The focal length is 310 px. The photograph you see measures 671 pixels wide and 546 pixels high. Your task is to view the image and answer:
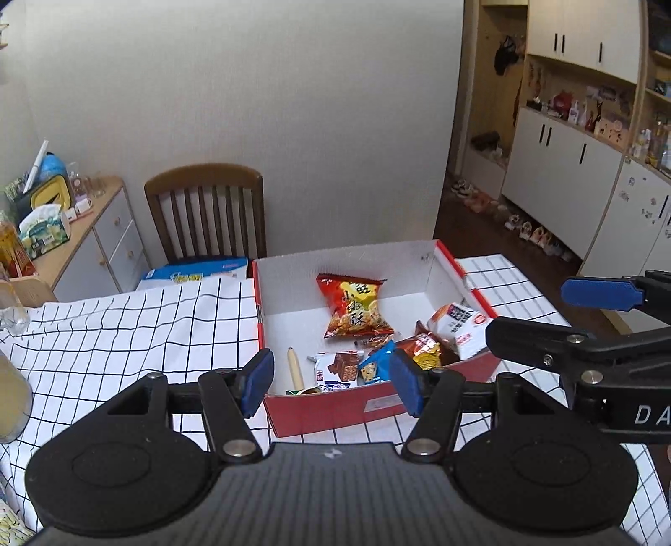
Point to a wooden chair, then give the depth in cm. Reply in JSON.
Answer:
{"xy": [208, 214], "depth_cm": 107.3}

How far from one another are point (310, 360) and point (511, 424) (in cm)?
36.9

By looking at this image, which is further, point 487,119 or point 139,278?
point 487,119

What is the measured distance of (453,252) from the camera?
1955 millimetres

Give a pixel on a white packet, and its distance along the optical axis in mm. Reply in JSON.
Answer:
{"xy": [459, 325], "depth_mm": 330}

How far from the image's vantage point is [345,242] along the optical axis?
1339mm

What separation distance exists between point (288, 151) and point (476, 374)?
0.95 meters

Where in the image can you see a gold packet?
(426, 358)

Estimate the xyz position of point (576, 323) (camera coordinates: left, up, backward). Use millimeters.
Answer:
(-1441, -255, -1421)

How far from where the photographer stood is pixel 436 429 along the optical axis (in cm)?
6.5

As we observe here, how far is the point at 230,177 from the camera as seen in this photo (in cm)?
94.9

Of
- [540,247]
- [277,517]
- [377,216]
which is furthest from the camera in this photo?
[540,247]

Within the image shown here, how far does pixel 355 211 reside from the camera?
1.25m

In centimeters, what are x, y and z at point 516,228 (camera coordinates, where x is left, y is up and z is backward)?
(-146.0, 40.6, -215.1)

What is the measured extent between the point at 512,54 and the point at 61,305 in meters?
3.35

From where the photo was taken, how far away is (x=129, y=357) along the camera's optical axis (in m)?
0.40

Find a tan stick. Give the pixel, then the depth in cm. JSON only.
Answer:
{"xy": [295, 370], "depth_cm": 39.5}

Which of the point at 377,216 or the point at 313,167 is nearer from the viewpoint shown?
the point at 313,167

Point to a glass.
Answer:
(13, 311)

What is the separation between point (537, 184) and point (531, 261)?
1.919ft

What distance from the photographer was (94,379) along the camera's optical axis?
0.36 meters

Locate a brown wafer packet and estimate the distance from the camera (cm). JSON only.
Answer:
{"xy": [337, 365], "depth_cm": 37.8}

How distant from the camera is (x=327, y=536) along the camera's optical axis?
0.04 metres
